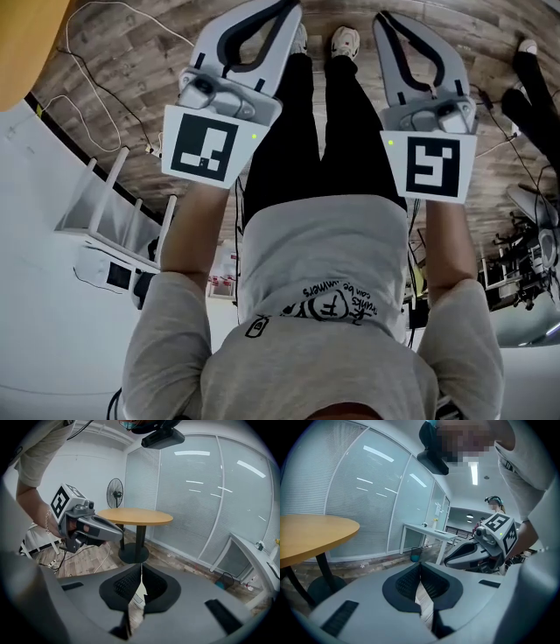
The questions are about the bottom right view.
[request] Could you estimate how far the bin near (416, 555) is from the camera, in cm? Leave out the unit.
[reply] 137.8
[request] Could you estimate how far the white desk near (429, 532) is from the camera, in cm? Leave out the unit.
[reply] 104.2
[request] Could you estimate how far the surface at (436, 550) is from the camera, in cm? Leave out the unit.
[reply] 225.2
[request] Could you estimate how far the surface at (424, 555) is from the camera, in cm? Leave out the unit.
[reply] 171.7
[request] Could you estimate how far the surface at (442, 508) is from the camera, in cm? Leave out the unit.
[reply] 275.6
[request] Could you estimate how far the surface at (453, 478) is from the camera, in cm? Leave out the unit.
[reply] 256.6
